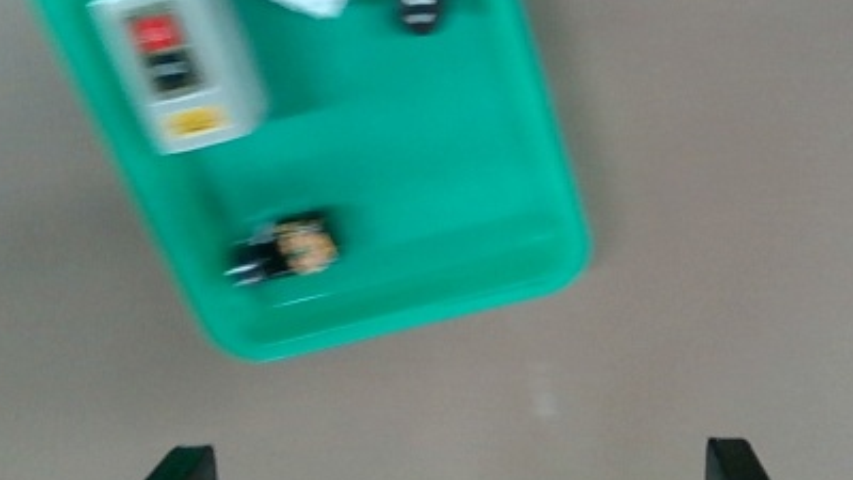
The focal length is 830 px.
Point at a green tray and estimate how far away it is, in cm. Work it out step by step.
Pixel: (414, 135)
Edges: (106, 139), (519, 8)
Apparent span = √((519 − 106)² + (139 − 8)²) = 433 px
Actual span ≈ 26.2 cm
Depth = focal length × actual span / apparent span = 830 × 26.2 / 433 = 50.2 cm
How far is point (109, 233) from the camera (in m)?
0.560
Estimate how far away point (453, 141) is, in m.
0.529
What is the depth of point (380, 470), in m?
0.639
